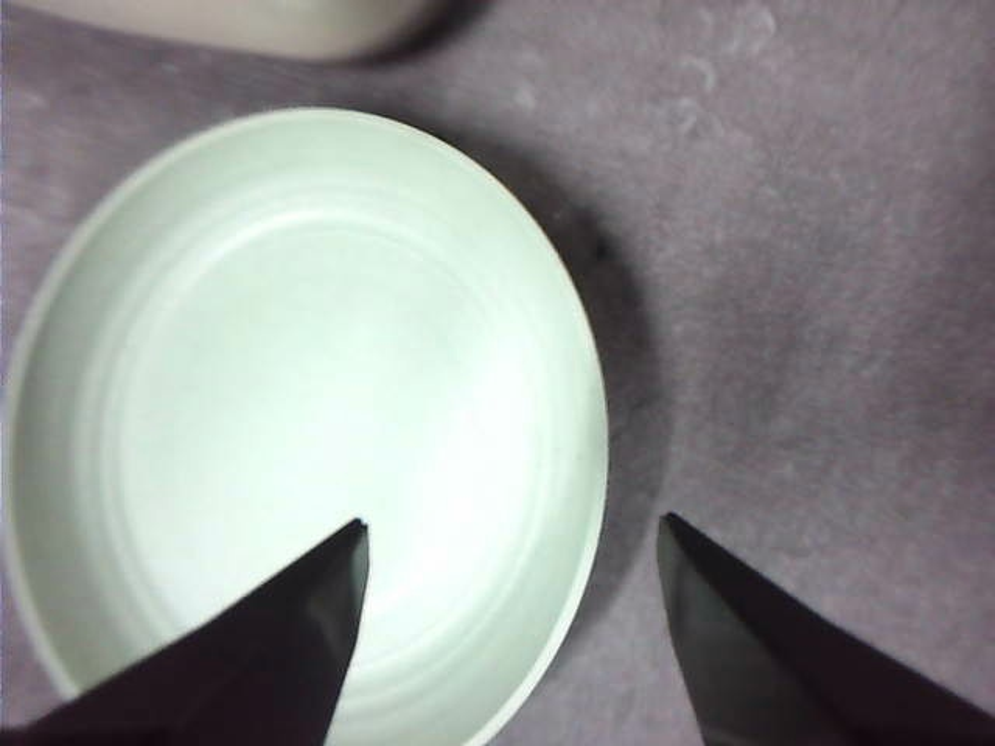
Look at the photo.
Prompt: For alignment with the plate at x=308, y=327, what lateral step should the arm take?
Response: 6.6 cm to the left, approximately.

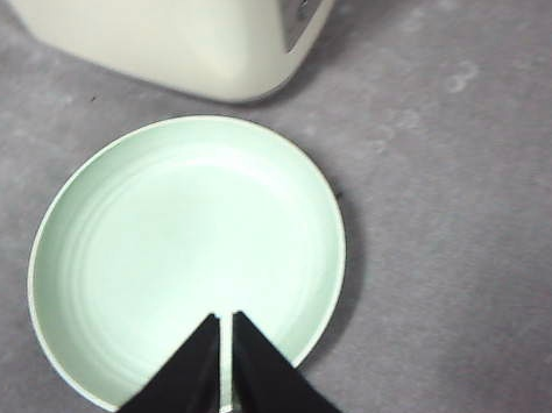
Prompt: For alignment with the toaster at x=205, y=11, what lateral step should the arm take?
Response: 1.1 cm to the left, approximately.

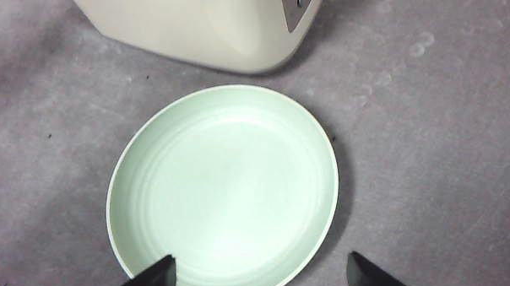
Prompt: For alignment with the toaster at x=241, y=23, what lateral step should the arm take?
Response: 1.6 cm to the left, approximately.

